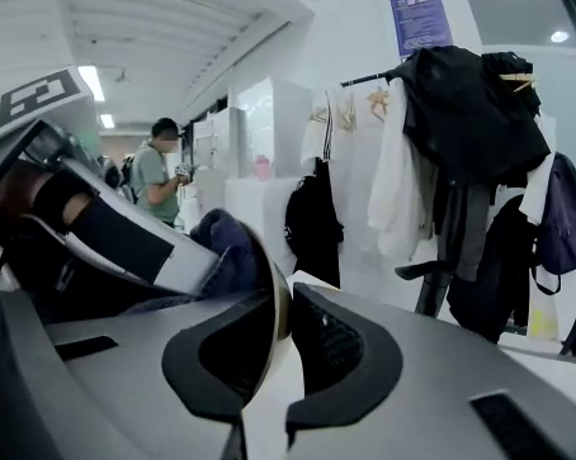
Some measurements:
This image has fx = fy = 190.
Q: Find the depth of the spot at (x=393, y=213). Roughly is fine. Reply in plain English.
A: From where the picture was taken, the spot at (x=393, y=213) is about 0.63 m away.
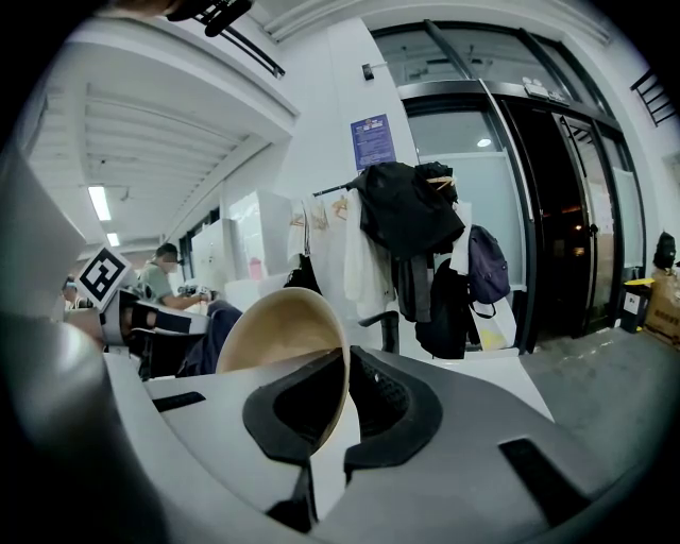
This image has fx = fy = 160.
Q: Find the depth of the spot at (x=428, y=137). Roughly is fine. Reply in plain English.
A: From where the picture was taken, the spot at (x=428, y=137) is about 1.19 m away.
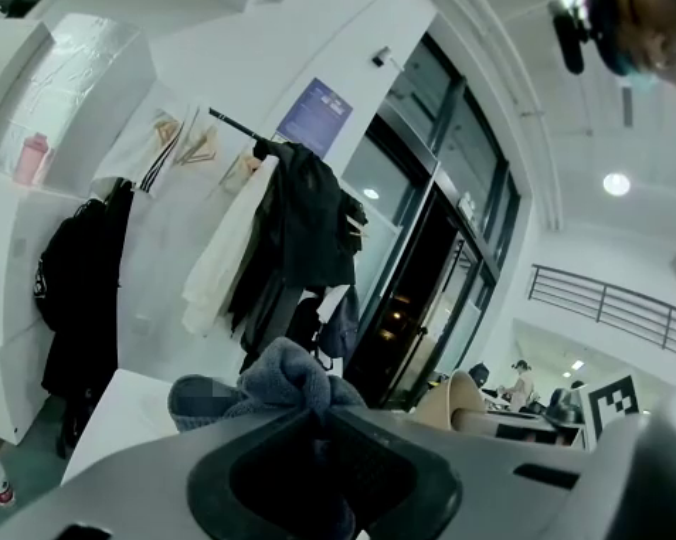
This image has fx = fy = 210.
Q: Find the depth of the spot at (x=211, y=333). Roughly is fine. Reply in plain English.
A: From where the picture was taken, the spot at (x=211, y=333) is about 0.98 m away.
